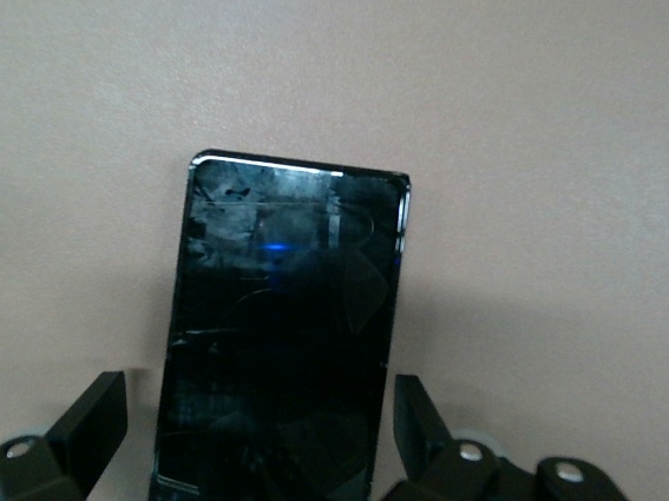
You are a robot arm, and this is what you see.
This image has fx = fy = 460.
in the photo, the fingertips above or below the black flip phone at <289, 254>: Below.
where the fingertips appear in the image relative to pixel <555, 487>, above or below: Above.
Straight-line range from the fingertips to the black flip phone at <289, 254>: 2.1in.
